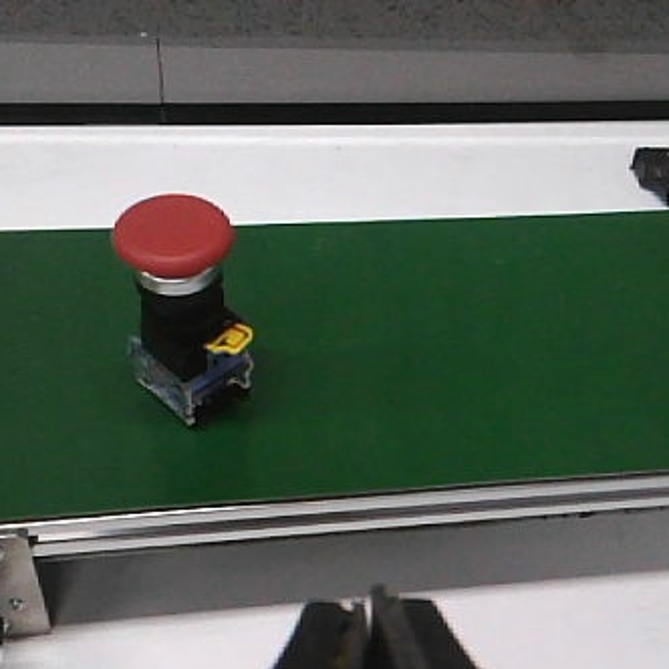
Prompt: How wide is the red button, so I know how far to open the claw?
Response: 38 mm

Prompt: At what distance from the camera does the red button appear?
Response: 315 mm

